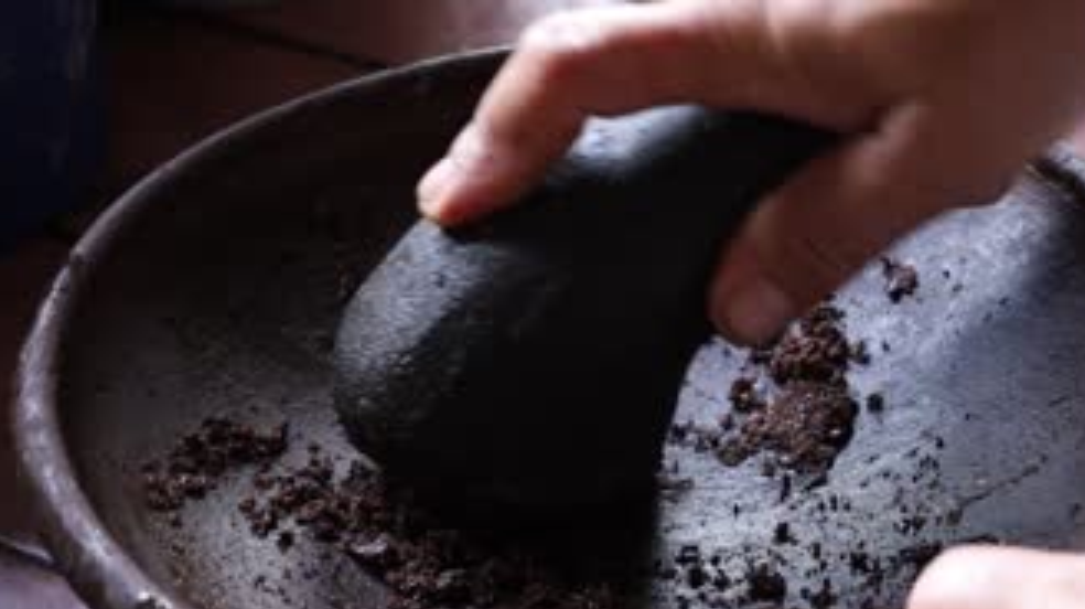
Tell me how wide the stone pestle is. (Unit: m) Tell me briefly.
The estimated width of the stone pestle is 0.077 m.
From this vantage point, how far off is the stone pestle, in m? Answer in a sentence.
The picture puts the stone pestle at a depth of 0.825 m.
